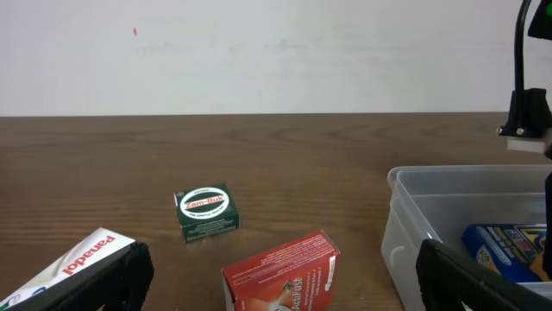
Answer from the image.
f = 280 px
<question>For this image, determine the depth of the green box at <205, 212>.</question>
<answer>~313 millimetres.</answer>
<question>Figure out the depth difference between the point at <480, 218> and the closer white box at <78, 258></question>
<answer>~54 millimetres.</answer>
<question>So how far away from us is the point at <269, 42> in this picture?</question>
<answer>~544 millimetres.</answer>
